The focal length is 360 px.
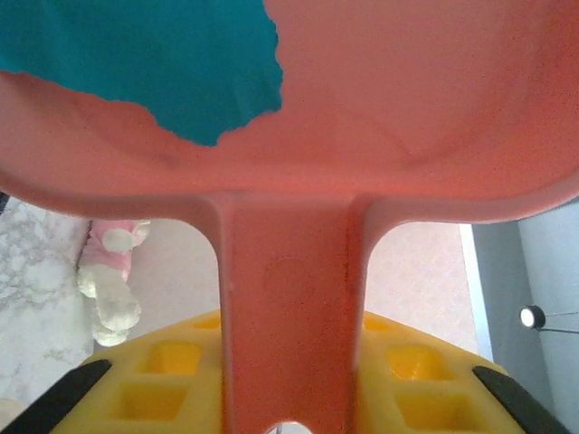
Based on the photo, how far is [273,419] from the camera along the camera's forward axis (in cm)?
7.2

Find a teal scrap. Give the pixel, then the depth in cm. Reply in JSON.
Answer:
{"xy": [163, 63], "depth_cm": 8.6}

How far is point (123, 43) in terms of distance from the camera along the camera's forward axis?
0.09m

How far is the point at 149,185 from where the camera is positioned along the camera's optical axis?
0.245ft

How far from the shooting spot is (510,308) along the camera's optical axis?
2.66 m

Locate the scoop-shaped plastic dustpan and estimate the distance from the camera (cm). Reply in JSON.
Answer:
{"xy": [407, 109], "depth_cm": 8.5}

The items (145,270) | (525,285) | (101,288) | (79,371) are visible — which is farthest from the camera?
(525,285)

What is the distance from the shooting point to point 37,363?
0.56 metres

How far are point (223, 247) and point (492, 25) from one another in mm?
79

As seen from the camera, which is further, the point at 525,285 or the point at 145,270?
the point at 525,285

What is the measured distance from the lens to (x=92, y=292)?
0.68 meters

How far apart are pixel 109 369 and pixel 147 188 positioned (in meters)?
0.04

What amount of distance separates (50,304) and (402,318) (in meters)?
0.76

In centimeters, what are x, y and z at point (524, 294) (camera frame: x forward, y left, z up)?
(269.9, -181.7, -60.8)

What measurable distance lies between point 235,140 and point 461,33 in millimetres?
59

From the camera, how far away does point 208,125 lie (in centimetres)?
8.8

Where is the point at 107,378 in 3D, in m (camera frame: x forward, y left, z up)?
(0.065, 0.034, -0.030)

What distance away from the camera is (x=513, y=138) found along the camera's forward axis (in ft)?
0.26

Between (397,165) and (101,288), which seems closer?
(397,165)
